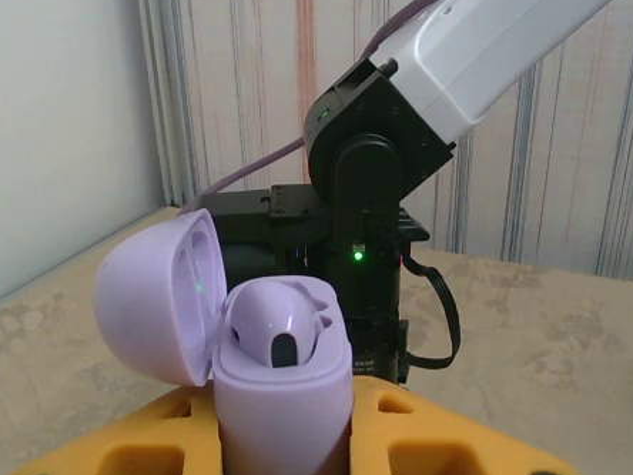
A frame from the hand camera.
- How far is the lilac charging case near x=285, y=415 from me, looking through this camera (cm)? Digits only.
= 7.2
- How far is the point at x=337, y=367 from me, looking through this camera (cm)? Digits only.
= 7.6
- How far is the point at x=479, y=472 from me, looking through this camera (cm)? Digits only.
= 6.7
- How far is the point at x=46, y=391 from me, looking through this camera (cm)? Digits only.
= 50.9
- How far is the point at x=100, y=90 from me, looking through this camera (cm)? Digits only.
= 85.1
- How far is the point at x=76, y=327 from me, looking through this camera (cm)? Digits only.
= 60.2
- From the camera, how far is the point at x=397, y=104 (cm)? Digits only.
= 27.4
